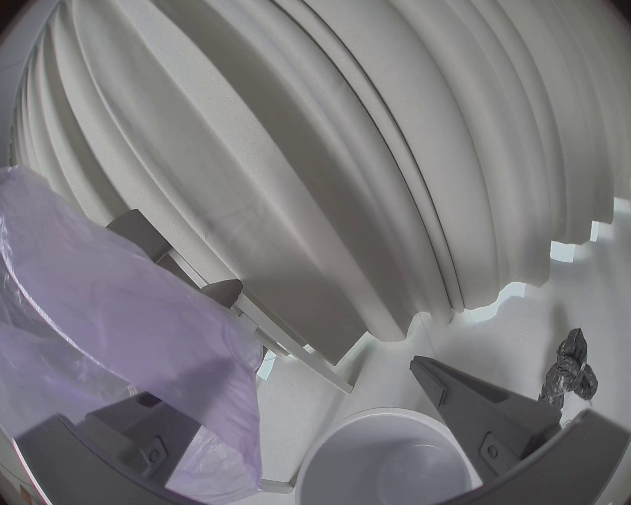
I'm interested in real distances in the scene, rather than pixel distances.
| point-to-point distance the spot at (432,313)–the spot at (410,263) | 17 centimeters |
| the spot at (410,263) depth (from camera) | 37 centimeters |
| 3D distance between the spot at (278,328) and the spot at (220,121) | 43 centimeters |
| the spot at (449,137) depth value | 24 centimeters |
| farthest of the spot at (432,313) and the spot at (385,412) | The spot at (432,313) |
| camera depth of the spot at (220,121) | 31 centimeters |
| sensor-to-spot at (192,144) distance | 33 centimeters |
